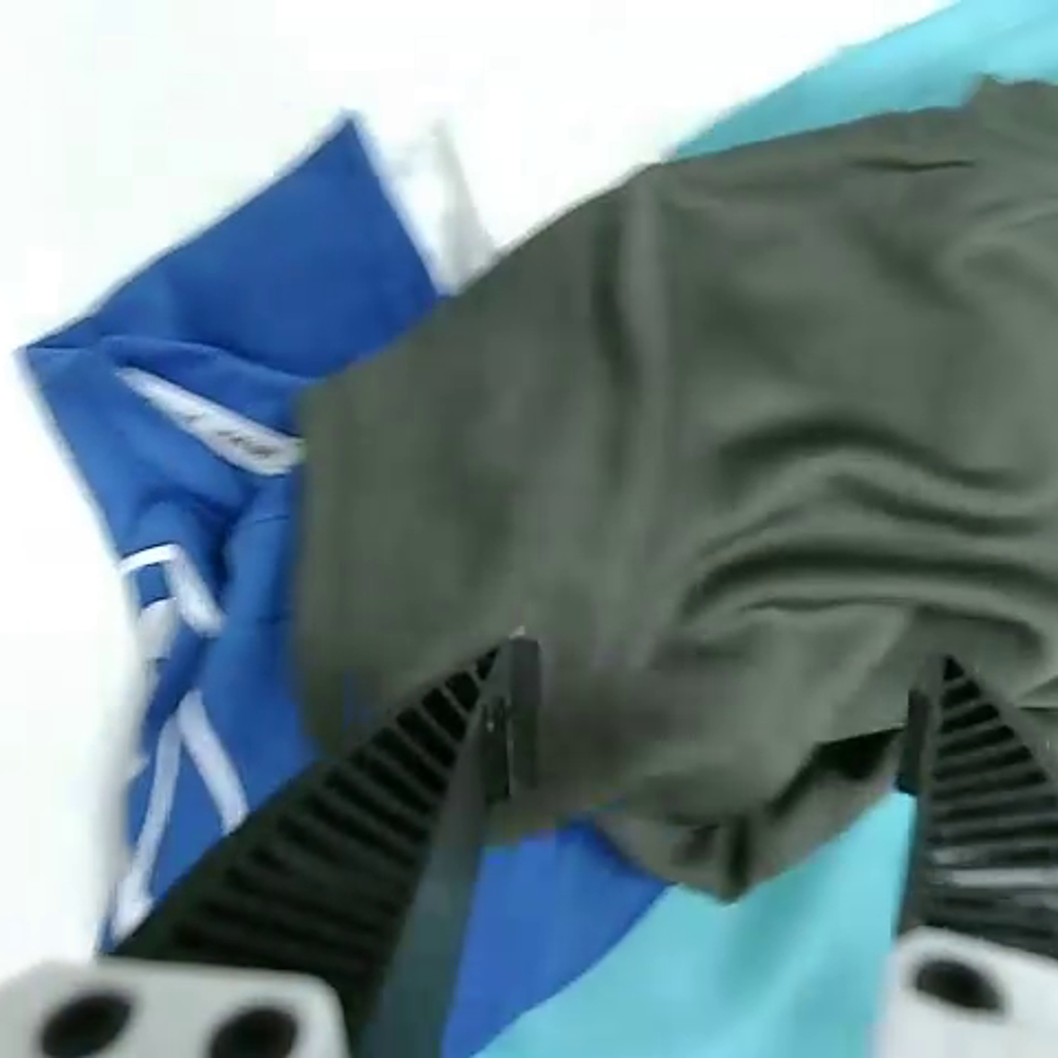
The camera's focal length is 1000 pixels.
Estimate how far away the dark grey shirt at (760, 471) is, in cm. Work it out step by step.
Physical span ~ 16.9 cm
Endpoints: (751, 885), (768, 142)
Span in pixels = sqrt((768 - 751)**2 + (885 - 142)**2) = 743 px
Distance = focal length * physical span / span in pixels = 1000 * 16.9 / 743 = 22.7 cm
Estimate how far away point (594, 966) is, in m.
0.255
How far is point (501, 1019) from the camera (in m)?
0.248
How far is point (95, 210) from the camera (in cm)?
25.1
